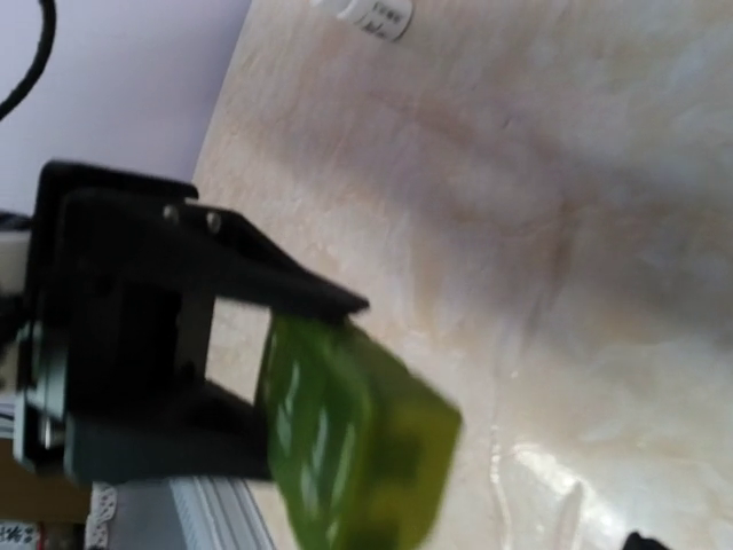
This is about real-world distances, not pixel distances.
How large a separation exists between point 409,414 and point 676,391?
0.366ft

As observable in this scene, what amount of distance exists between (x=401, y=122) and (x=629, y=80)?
15.5cm

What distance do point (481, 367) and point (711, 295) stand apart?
4.05 inches

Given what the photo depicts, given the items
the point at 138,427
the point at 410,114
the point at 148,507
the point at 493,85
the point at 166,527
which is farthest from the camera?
the point at 148,507

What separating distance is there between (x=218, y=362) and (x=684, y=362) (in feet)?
1.415

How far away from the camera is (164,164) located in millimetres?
758

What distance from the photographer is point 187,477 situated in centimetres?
15.7

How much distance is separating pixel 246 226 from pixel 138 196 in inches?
1.61

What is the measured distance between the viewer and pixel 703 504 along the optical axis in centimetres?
15.1

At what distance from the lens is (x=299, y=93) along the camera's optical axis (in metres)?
0.484

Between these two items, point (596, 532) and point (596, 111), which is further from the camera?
point (596, 111)

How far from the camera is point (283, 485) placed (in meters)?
0.130

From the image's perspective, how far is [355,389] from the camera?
0.343 ft

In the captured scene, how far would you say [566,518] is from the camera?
191 millimetres

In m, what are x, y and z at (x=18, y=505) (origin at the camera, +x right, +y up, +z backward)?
(-0.596, -0.401, -0.891)

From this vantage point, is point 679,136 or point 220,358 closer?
point 679,136

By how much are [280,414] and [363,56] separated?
31.6 centimetres

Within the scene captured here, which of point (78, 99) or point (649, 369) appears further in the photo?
point (78, 99)

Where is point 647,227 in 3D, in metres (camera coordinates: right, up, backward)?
(0.098, 0.016, -0.187)

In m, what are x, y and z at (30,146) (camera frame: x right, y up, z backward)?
(-0.422, 0.165, -0.677)

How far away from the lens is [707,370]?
0.160 m

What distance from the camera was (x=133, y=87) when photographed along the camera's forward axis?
0.700 metres

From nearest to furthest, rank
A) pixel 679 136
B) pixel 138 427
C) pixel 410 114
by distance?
1. pixel 138 427
2. pixel 679 136
3. pixel 410 114
